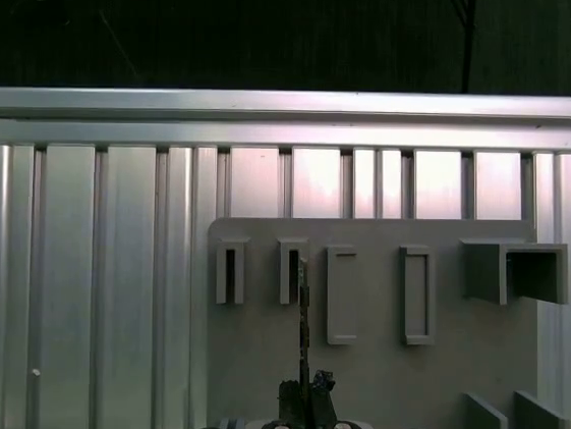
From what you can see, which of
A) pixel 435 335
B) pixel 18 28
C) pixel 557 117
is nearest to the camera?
pixel 435 335

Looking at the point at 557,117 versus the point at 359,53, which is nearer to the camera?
the point at 557,117

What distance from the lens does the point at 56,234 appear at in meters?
0.25

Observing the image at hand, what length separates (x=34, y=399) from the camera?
0.804 ft

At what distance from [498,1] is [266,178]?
1198mm

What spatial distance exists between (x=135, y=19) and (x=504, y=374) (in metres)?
1.16

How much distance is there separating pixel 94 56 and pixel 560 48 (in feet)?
4.15

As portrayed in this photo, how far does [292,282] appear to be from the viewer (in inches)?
9.34

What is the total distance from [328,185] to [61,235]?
17.2 centimetres

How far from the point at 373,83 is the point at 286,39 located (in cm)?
25.8

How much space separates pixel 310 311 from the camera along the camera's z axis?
0.814ft

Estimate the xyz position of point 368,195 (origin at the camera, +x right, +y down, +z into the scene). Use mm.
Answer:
(53, -12, 261)

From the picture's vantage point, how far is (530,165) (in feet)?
0.88

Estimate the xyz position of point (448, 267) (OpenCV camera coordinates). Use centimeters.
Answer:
(10.2, 3.3, 25.4)

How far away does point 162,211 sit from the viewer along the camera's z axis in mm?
257

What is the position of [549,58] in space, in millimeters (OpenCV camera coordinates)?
(723, -427, 1127)

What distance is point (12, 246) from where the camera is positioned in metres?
0.25

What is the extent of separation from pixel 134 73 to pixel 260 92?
933mm

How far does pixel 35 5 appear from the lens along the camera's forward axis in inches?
41.68

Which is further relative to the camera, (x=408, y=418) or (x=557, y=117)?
(x=557, y=117)

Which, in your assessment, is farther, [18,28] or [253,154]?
[18,28]

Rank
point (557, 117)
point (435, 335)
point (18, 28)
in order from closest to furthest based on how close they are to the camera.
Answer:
point (435, 335), point (557, 117), point (18, 28)

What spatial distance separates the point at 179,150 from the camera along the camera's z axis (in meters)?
0.26
